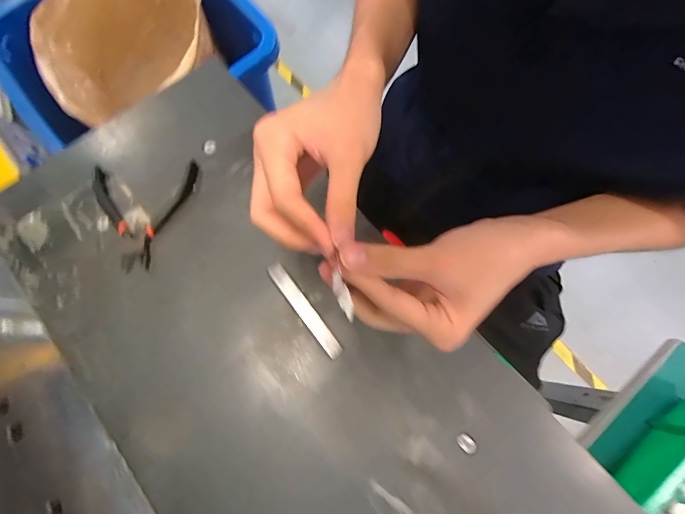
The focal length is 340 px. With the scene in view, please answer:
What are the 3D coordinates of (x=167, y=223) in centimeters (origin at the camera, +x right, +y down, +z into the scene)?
(-17.4, -3.3, 33.9)

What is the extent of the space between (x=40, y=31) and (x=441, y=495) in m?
0.914

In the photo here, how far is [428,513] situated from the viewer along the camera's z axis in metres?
0.272

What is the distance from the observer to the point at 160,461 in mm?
284

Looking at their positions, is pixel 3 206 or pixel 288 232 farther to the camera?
pixel 3 206

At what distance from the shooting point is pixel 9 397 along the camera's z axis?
0.294 metres

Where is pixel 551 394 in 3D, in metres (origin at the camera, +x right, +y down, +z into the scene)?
(0.358, 0.236, 0.584)

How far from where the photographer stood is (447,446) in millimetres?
289

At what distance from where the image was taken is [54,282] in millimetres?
319

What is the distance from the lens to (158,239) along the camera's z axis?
1.099 feet

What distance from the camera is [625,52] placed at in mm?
229

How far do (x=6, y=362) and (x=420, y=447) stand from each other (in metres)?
0.374

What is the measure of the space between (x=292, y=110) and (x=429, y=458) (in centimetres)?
29.1

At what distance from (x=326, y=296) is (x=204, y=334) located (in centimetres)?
11.7

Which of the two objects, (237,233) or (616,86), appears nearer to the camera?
(616,86)

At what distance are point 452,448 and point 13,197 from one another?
483 mm

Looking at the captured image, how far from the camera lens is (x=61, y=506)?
273mm

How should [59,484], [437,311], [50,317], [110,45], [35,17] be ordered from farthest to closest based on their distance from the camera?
[110,45]
[35,17]
[50,317]
[59,484]
[437,311]

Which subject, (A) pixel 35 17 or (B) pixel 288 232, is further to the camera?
(A) pixel 35 17

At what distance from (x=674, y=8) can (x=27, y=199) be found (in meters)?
0.544

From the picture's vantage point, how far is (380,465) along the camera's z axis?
28.8 centimetres

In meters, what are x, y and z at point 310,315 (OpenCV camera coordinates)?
(-0.029, 0.054, 0.313)

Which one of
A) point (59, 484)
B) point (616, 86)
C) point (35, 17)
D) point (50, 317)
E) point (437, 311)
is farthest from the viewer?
point (35, 17)
